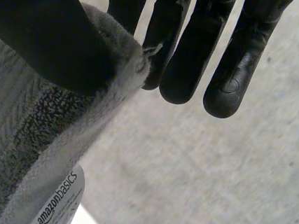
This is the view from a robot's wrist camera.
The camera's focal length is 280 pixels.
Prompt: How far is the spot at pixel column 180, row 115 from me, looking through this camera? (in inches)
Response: About 27.0 in

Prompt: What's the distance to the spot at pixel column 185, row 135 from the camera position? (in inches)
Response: About 27.0 in

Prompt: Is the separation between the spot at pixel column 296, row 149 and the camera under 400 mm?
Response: No

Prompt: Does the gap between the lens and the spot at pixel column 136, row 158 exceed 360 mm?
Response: Yes

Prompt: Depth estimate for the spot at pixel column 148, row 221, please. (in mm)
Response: About 707 mm

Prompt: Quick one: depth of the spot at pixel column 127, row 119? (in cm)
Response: About 70.8 cm

